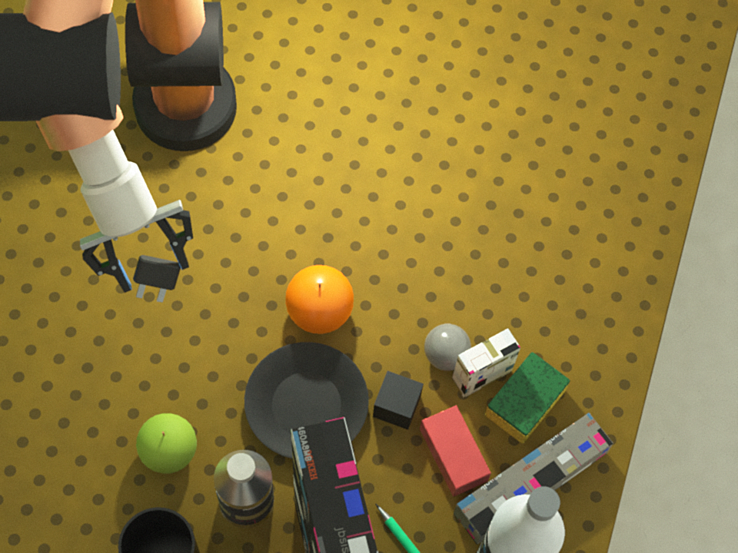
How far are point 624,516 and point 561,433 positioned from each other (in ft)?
2.600

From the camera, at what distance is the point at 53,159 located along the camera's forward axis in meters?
1.835

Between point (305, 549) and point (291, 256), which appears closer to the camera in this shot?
point (305, 549)

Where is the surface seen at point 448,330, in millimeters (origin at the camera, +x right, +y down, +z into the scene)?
(95, 65, 1698)

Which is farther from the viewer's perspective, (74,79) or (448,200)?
(448,200)

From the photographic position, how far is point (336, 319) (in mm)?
1699

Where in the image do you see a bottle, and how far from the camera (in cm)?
[244, 488], 154.3 cm

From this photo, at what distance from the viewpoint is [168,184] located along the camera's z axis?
71.88 inches

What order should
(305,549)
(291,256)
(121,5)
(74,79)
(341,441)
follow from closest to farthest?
(74,79) → (341,441) → (305,549) → (291,256) → (121,5)

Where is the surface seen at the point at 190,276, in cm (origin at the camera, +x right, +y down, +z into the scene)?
(-22.4, 0.0, 177.5)

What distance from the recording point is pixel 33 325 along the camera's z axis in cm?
174.1

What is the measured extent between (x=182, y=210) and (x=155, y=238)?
1.215ft

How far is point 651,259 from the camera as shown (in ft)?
5.925

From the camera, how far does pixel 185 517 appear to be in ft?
5.414

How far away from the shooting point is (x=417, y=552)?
64.26 inches

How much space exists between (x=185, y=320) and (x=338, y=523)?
47.6cm

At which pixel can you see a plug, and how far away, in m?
[156,275], 1.462 m

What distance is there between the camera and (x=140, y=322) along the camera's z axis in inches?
68.79

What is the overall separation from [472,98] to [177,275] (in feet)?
1.944
